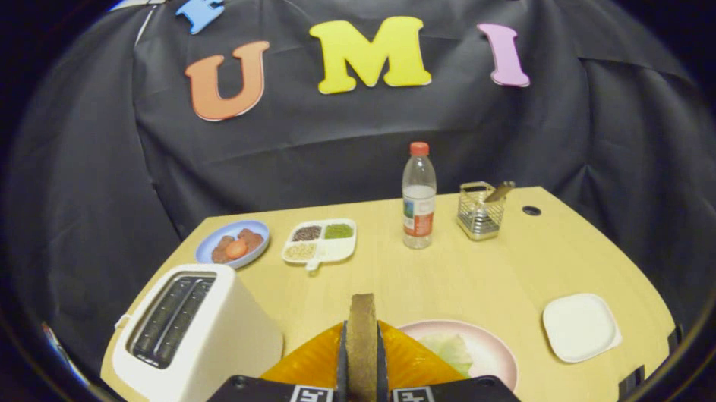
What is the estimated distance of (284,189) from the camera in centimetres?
80.7

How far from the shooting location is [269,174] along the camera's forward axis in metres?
0.784

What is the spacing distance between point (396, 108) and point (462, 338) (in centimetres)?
71.5

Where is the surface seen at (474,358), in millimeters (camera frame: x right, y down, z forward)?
(145, 225, 217)

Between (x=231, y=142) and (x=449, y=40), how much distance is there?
0.829 m

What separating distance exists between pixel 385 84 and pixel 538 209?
0.631 metres

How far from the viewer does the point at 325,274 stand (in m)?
0.440

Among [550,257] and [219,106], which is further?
[219,106]

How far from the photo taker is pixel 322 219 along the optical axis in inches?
25.81

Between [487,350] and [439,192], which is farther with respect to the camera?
[439,192]

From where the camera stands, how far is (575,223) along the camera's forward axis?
0.459 metres

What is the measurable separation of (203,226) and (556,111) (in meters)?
1.369

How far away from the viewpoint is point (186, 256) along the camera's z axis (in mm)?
528

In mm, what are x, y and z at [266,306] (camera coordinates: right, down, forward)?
(-161, 205, 365)

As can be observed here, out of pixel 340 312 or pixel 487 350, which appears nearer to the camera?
pixel 487 350

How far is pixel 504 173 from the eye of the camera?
0.791m

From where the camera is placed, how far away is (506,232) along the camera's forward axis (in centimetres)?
48.9

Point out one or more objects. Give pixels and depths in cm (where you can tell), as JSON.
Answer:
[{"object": "wooden table", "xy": [455, 278], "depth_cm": 38.7}, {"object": "white divided dish", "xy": [320, 241], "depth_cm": 52.4}, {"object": "wire basket", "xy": [481, 208]}, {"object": "water bottle", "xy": [417, 199]}, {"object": "white toaster", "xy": [205, 335], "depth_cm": 14.3}, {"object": "pink plate", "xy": [497, 366], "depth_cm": 18.9}]
